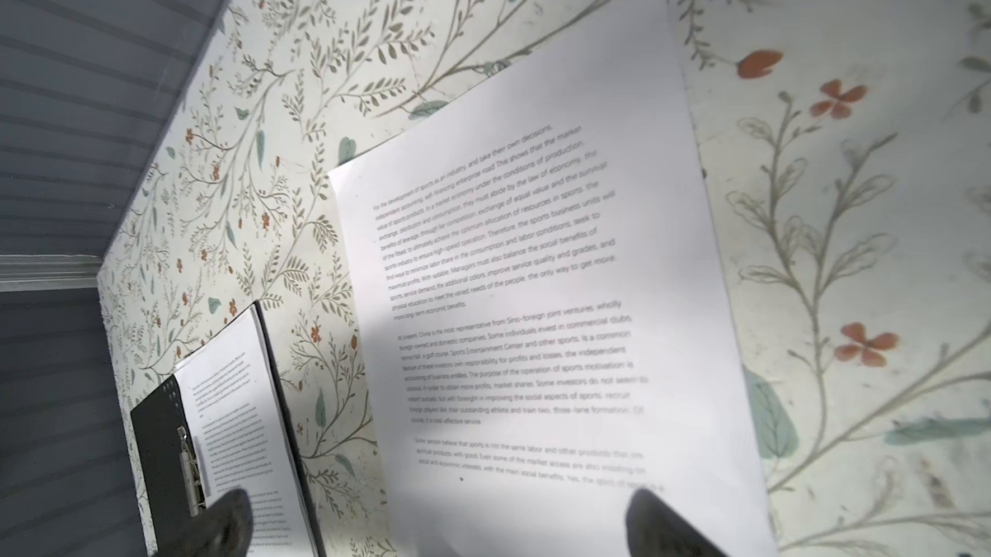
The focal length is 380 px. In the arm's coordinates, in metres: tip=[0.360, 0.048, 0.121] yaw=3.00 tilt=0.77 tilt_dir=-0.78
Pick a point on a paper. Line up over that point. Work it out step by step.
Paper: at (555, 373)
Going straight down, the gripper lands at: (576, 399)
Error right in the image: about -0.011 m
Error up in the image: about 0.011 m
Image right, in the arm's axes = (cos(yaw), sin(yaw)) = (cos(3.00), sin(3.00)) = (-0.990, 0.141)
Image up, in the arm's axes = (-sin(yaw), cos(yaw)) = (-0.141, -0.990)
Move = error right * image right + error up * image up = -0.011 * (-0.990, 0.141) + 0.011 * (-0.141, -0.990) = (0.009, -0.012) m
New position = tip + move = (0.360, 0.048) + (0.009, -0.012) = (0.369, 0.036) m
Length of the move = sqrt(0.009^2 + (-0.012)^2) = 0.015 m
Already lined up (within 0.02 m)? 0.015 < 0.02, so yes
